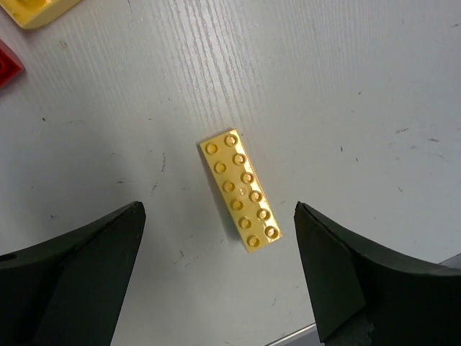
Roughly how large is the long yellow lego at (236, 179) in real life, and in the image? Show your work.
Actual span ≈ 9.5 cm
Opposite edges: (217, 136), (266, 245)
Apparent span = √((266 − 217)² + (245 − 136)²) = 120 px
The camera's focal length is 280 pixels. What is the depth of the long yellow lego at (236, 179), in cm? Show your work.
Depth = focal length × actual span / apparent span = 280 × 9.5 / 120 = 22.2 cm
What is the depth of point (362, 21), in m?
0.232
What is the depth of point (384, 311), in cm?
6.5
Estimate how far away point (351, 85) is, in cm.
24.6
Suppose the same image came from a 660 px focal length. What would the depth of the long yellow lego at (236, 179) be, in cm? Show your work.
Depth = focal length × actual span / apparent span = 660 × 9.5 / 120 = 52.2 cm
